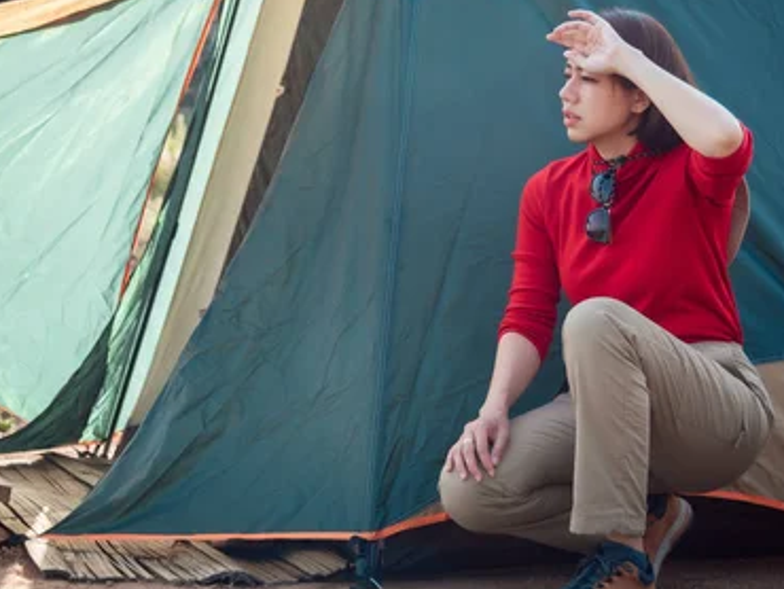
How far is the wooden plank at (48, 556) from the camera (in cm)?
341.6
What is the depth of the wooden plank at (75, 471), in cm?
472.3
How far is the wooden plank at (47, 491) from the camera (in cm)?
435.0
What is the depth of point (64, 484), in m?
4.537
